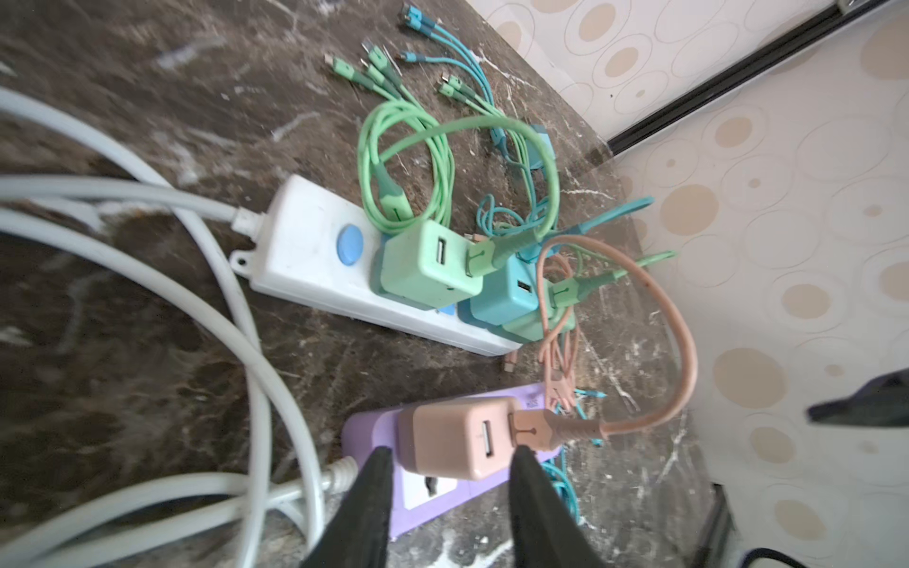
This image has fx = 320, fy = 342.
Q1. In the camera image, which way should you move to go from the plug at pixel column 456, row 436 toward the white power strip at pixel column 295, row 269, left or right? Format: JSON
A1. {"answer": "left"}

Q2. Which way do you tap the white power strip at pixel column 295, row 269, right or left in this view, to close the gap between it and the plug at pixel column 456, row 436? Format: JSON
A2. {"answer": "right"}

